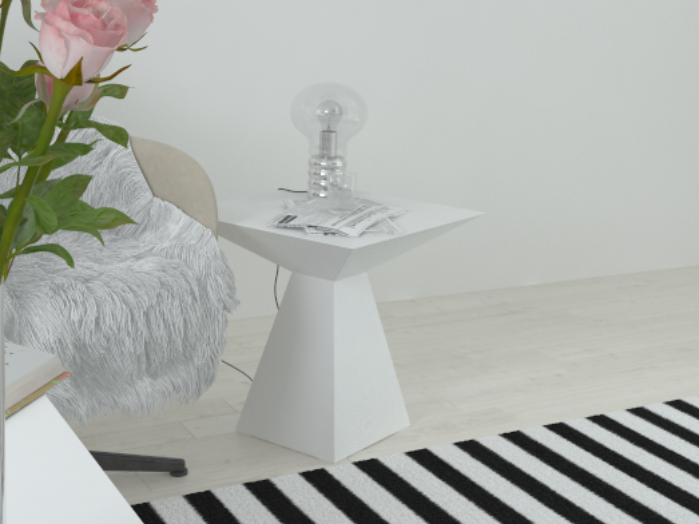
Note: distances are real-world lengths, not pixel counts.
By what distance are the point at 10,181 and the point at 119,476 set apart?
670 millimetres

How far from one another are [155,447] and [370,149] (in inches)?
54.4

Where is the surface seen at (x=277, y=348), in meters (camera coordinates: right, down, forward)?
(-0.16, 0.19, 2.73)

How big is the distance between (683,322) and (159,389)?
2.03 metres

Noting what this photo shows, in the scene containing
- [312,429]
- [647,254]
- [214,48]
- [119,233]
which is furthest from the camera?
[647,254]

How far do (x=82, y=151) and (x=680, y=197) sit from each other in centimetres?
382

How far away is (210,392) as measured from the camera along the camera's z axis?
3035 mm

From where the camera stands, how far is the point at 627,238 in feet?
14.2

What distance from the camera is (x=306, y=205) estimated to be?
8.70 ft

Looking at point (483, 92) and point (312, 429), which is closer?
point (312, 429)

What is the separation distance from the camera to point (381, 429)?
9.04 feet

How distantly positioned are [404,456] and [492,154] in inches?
61.1

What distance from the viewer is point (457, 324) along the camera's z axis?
367cm

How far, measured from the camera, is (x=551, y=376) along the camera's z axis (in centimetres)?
322

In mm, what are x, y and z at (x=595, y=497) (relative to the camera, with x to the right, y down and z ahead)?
(511, 489, 2481)

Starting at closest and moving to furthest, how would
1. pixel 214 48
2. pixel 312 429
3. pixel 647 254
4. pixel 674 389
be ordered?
pixel 312 429
pixel 674 389
pixel 214 48
pixel 647 254

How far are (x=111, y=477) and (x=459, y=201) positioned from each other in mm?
1765

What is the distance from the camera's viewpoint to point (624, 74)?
4142 mm

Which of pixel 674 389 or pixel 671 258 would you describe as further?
pixel 671 258

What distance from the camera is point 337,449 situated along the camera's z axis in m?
2.63

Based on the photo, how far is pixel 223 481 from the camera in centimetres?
252

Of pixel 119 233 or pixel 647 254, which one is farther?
pixel 647 254

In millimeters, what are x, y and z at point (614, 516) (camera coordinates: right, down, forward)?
(532, 510, 2399)
